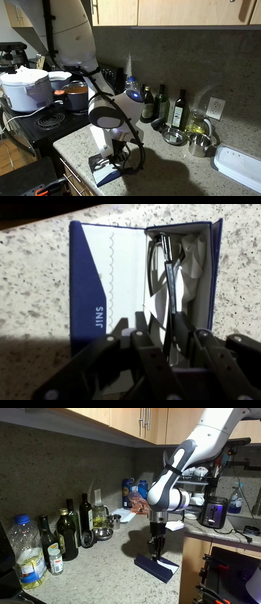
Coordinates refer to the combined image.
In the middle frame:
<question>How far from the camera would you say the spot at column 209, row 259 is? Give it in inches. Roughly is fine. Don't use digits.</question>
<answer>seven inches</answer>
<question>Please report the distance between the lens and the open case at column 86, row 294. Give it in inches. Roughly is fine. Don't use digits.</question>
<answer>seven inches</answer>
<question>Determine the additional camera distance of the eyeglasses at column 171, row 283 over the spot at column 216, row 246. Give it in inches. Roughly is fine. Don't use digits.</question>
<answer>one inch</answer>
<question>Give the depth of the spot at column 220, row 335 relative to the camera. Give it in inches. Roughly is fine. Don't use digits.</question>
<answer>ten inches</answer>
